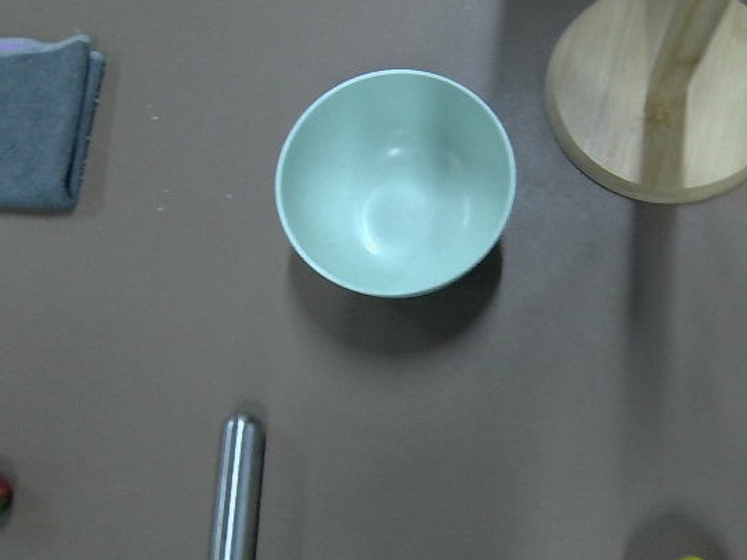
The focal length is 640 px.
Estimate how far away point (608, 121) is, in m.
0.401
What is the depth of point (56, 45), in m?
0.451
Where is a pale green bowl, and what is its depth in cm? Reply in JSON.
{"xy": [397, 173], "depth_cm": 41.1}
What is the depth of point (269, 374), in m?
0.399
